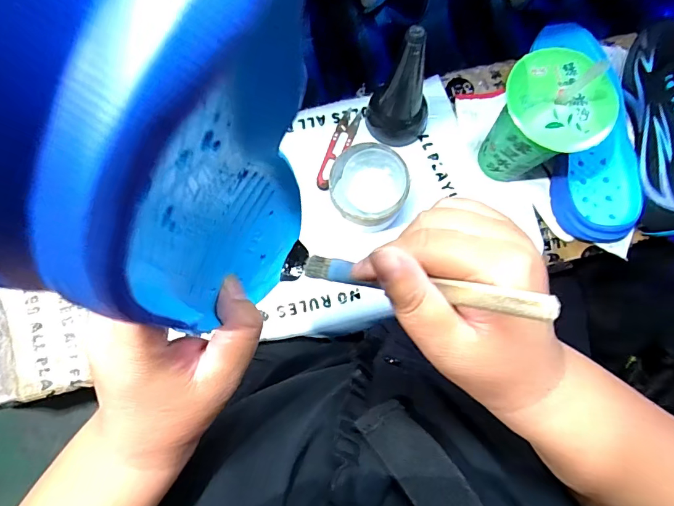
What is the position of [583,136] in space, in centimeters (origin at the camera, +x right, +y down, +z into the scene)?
(20.7, -9.8, 35.4)

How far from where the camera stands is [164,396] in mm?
197

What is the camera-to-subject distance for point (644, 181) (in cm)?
44.2

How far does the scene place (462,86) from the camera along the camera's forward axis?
0.51 metres

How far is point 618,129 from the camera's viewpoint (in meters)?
0.46

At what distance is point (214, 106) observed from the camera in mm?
109

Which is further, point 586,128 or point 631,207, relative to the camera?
point 631,207

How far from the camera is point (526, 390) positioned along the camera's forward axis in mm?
204

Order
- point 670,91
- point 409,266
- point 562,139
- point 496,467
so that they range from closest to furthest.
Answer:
1. point 409,266
2. point 496,467
3. point 562,139
4. point 670,91

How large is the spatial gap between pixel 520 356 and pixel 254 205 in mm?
148

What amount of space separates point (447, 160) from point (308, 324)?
0.810 ft

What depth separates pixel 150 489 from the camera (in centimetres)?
21.9

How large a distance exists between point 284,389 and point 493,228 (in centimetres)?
20.1

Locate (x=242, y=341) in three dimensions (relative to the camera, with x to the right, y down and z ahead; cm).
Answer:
(-4.8, 4.5, 21.2)

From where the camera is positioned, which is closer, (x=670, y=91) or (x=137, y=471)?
(x=137, y=471)

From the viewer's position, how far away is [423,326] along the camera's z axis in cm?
18.9

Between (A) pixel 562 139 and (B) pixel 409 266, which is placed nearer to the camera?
(B) pixel 409 266

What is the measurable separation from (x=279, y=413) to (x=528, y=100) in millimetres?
322

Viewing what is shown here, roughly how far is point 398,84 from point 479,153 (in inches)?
5.07

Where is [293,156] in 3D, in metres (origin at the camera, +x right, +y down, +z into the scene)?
(-0.050, -0.110, 0.476)

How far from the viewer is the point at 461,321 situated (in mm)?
190

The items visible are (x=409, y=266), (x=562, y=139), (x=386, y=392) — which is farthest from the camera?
(x=562, y=139)

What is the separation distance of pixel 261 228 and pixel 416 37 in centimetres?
22.9
